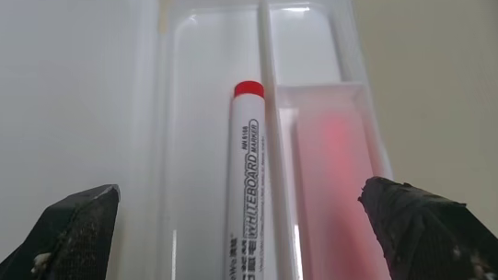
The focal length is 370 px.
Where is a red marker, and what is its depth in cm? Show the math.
Location: (244, 246)
Endpoints: (226, 232), (262, 232)
Apparent span = 262 - 226 = 36 px
True span ≈ 1.3 cm
Distance = focal length · true span / apparent span = 370 · 1.3 / 36 = 13.4 cm
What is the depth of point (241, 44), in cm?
19.1
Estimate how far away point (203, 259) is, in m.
0.146
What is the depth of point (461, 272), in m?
0.065
